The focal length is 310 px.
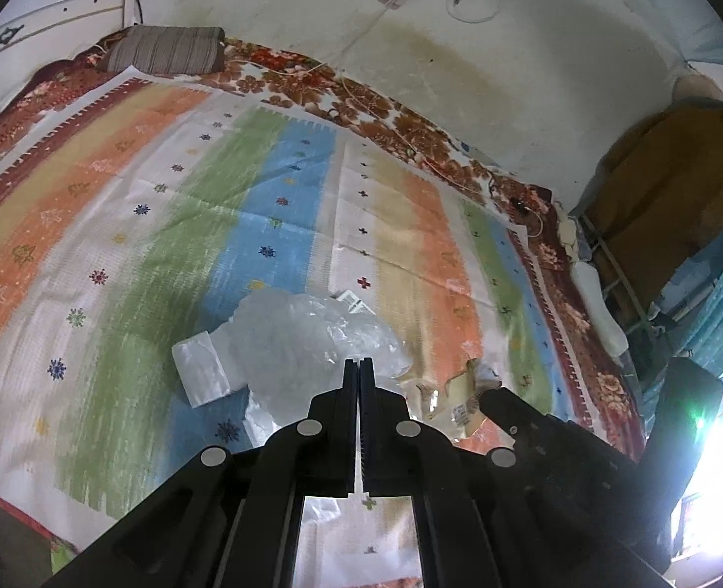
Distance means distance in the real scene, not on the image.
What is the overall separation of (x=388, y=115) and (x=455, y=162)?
0.271 m

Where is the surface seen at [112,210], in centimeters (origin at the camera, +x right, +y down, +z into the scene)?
(-33.4, -11.3, 29.6)

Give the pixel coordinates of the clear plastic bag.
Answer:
(303, 345)

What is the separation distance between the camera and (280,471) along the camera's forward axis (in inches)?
2.41

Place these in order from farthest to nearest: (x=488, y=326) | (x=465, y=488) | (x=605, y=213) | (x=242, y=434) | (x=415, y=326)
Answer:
(x=605, y=213), (x=488, y=326), (x=415, y=326), (x=242, y=434), (x=465, y=488)

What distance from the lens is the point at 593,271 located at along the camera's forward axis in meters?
0.966

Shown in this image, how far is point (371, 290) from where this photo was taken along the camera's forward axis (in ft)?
1.451

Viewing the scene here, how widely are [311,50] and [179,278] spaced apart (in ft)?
3.110

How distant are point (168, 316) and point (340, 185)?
0.409 m

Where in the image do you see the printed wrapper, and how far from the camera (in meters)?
[461,399], 0.205 meters

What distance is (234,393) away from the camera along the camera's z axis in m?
0.266

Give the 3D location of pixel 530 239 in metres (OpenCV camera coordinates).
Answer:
(0.603, -0.194, 0.952)

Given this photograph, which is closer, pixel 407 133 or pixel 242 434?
pixel 242 434

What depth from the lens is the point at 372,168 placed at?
2.186 ft

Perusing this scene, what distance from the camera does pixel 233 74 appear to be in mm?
660

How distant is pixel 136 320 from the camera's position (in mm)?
250

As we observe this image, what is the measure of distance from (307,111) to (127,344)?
2.353 ft

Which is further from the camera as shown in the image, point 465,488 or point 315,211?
point 315,211

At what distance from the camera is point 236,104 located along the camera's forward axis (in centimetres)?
58.9
